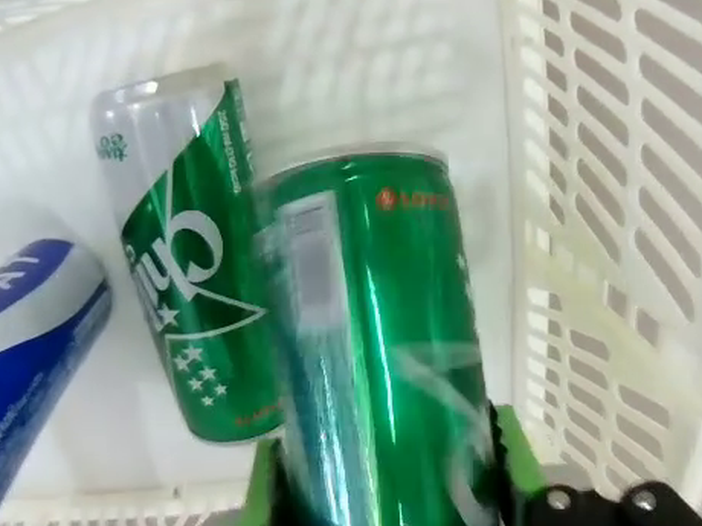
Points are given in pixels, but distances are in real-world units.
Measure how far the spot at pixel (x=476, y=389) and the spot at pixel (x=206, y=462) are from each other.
7.7 in
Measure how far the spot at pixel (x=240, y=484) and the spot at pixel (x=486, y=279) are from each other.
6.3 in
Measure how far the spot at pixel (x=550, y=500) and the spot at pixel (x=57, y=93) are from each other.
8.5 in
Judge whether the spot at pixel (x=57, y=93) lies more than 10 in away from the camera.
No
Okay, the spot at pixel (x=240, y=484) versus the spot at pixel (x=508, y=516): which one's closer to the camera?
The spot at pixel (x=508, y=516)
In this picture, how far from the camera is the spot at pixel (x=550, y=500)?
3.7 in
